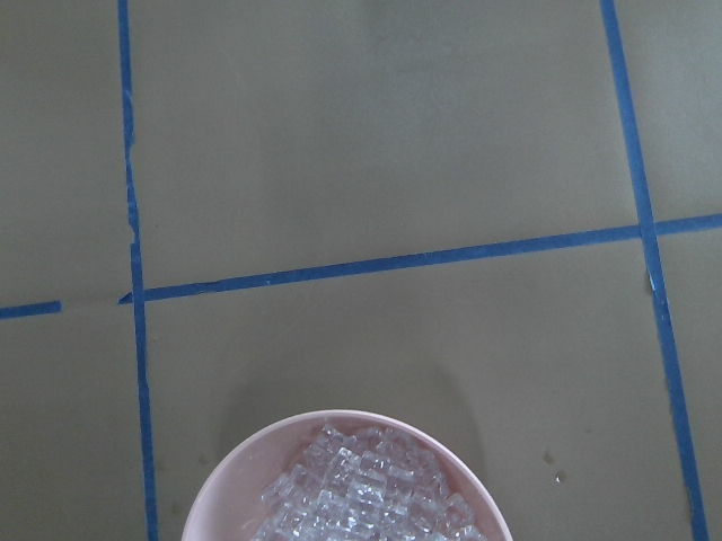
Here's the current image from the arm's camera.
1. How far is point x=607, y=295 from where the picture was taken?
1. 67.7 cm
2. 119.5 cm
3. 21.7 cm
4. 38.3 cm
4
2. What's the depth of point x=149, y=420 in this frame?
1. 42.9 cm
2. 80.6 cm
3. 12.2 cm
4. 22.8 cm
1
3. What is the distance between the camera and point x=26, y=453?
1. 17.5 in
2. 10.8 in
1
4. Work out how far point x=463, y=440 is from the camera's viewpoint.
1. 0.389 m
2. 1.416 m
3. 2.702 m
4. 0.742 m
1
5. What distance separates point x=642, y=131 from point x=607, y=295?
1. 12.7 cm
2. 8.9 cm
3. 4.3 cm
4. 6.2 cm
1
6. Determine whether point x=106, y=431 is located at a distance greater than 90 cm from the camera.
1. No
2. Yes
1
